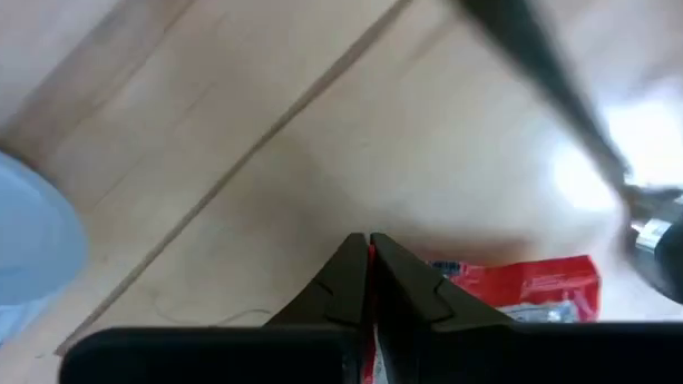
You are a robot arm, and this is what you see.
Q: Which sits in front relative to the camera, the small red packet near (529, 287) or the spot at pixel (399, 11)?
A: the spot at pixel (399, 11)
Q: Estimate the real-world distance between the spot at pixel (77, 46) and the small red packet near (529, 287). No need to be exact. Write numbers in words.
A: one hundred fifty-one millimetres
Q: is the spot at pixel (567, 168) behind the spot at pixel (464, 302) depth-wise
Write 1 for yes and 0 for no.
A: 1
Q: Work out how far the spot at pixel (77, 46) is from the camera's viewpoint. No need to be exact. Write numbers in words.
A: eighty-one millimetres
Q: If I drew a straight line from the spot at pixel (464, 302) to the spot at pixel (399, 11), how long would it be? No need to be exact. Write numbers in words.
A: seventy-seven millimetres
Q: what is distance of the spot at pixel (39, 288) to the camera
No need to be exact. Write numbers in words.
A: sixty-seven millimetres
Q: Report the depth value at the spot at pixel (45, 42). No need to be exact. Write numbers in words.
A: seventy-nine millimetres
Q: Looking at this photo, what's the depth of the spot at pixel (411, 114)? No need to be exact. Write numbers in words.
A: one hundred twelve millimetres
